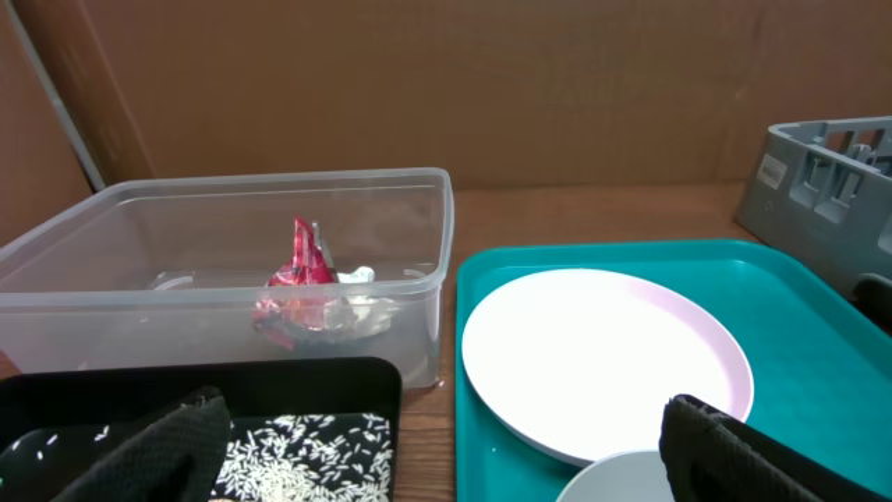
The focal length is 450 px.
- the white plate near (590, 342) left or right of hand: right
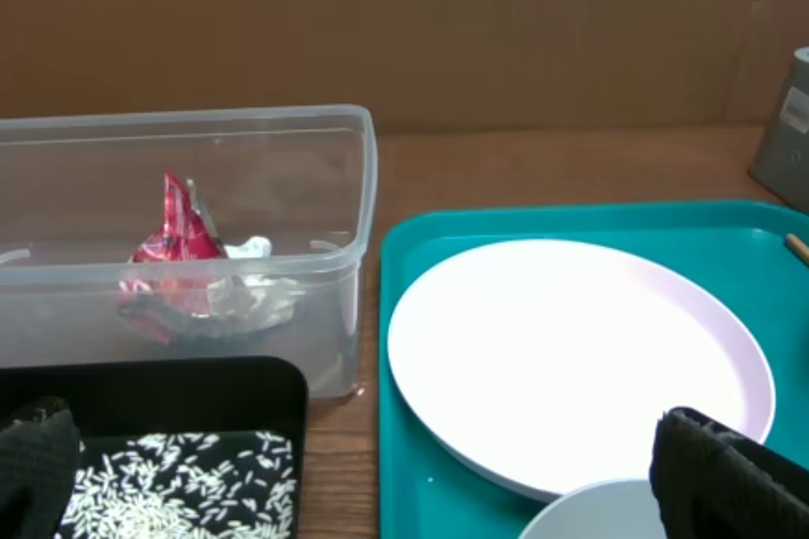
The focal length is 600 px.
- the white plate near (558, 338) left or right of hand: right
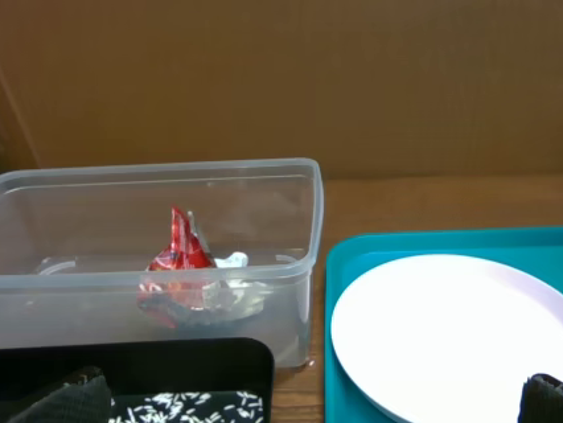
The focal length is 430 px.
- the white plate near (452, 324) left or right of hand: right
